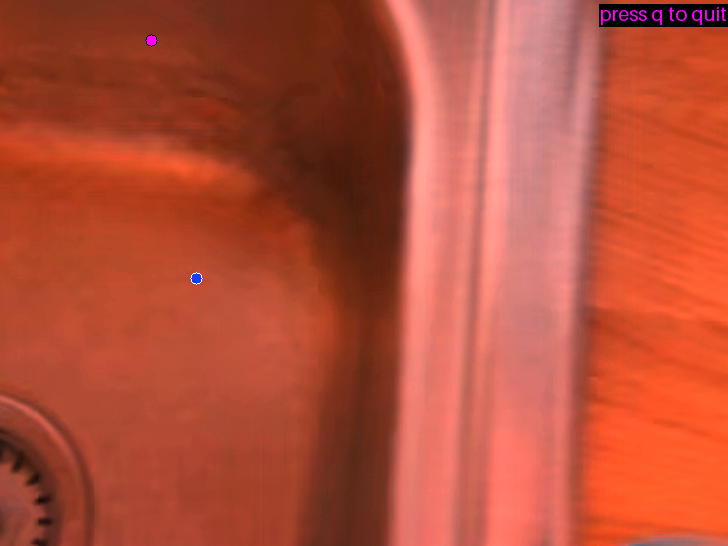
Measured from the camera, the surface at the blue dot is 18 inches away.
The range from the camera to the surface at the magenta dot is 16 inches.
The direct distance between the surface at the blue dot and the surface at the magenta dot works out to 4 inches.
